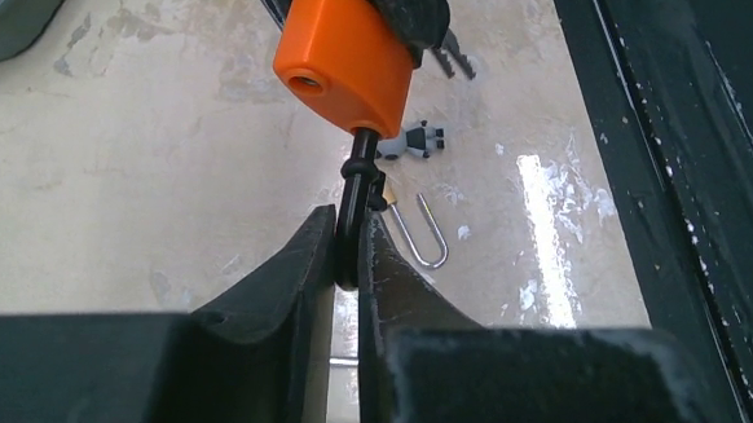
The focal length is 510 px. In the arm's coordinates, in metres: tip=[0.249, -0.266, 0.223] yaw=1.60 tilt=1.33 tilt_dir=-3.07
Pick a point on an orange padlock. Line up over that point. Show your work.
Orange padlock: at (340, 60)
Where the gripper would land: (349, 224)
Offset right in the picture ≈ 0.007 m
Offset up in the picture ≈ 0.028 m
Picture right, in the arm's axes = (cos(yaw), sin(yaw)) = (cos(1.60), sin(1.60)) = (-0.029, 1.000)
Picture up, in the arm's axes = (-sin(yaw), cos(yaw)) = (-1.000, -0.029)
Move = offset right × picture right + offset up × picture up = 0.007 × (-0.029, 1.000) + 0.028 × (-1.000, -0.029) = (-0.028, 0.006) m
New position = tip + move = (0.249, -0.266) + (-0.028, 0.006) = (0.221, -0.260) m
Length of the move = √((-0.028)² + 0.006²) = 0.029 m
Lined up before the move (within 0.02 m)? 0.029 ≥ 0.02, so no
